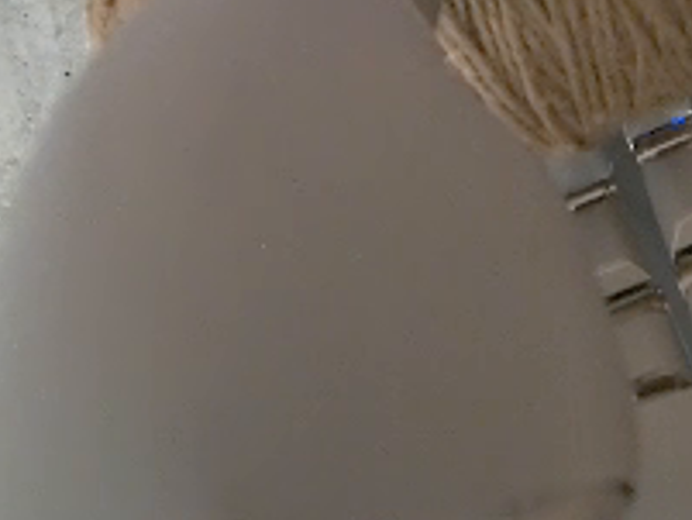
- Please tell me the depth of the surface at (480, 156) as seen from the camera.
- 6.0 cm
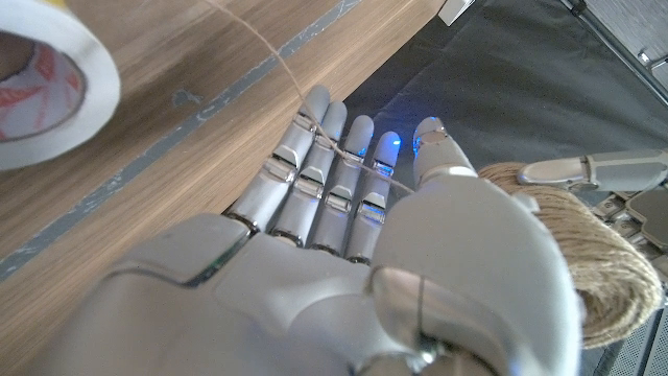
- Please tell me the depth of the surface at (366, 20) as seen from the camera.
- 32.4 cm
